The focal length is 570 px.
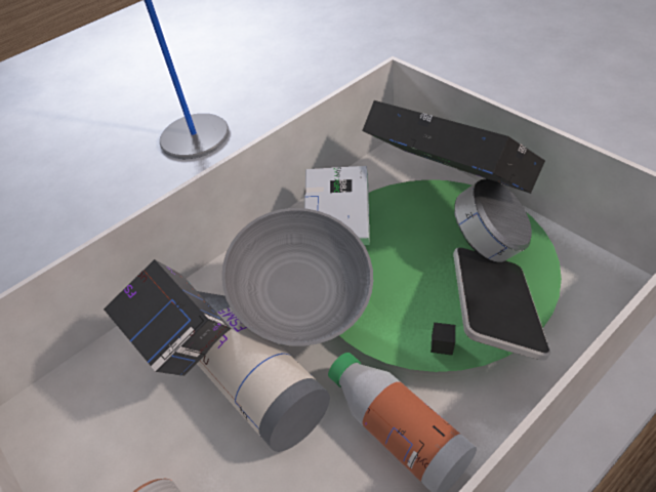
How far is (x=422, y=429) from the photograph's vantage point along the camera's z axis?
0.458 metres

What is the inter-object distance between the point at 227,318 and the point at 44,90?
0.689 m

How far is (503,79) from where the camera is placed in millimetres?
864

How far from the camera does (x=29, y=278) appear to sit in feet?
1.721

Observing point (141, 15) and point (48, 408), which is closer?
point (48, 408)

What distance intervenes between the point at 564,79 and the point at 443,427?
0.610 metres

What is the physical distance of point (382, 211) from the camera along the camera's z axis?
26.86 inches

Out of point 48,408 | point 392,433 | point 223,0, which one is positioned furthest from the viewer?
point 223,0

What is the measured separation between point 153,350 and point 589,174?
45.5 centimetres

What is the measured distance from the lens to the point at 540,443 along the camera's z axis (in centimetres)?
46.8

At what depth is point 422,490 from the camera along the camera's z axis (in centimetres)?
47.5

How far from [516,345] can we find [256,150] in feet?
1.120

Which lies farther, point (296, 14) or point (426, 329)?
point (296, 14)

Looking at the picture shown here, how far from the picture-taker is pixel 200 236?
2.102ft

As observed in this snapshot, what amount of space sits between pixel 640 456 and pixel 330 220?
94.7 centimetres

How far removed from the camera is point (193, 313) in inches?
18.65

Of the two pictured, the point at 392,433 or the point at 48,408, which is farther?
the point at 48,408

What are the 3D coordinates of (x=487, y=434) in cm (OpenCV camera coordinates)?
(14.0, 16.6, 50.1)

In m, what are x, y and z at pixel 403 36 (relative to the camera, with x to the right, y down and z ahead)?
(0.130, -0.361, 0.981)

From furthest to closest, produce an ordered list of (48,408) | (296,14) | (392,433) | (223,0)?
(223,0)
(296,14)
(48,408)
(392,433)

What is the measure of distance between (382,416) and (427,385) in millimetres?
81

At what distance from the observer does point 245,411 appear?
489 mm

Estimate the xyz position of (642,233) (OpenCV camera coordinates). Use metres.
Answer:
(0.317, -0.013, 0.574)
